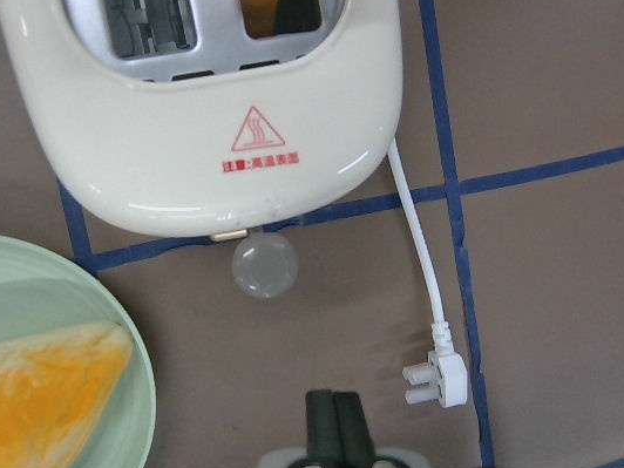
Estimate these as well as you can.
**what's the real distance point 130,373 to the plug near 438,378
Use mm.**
195 mm

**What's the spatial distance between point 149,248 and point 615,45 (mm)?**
345 mm

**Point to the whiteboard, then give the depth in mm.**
Not in frame

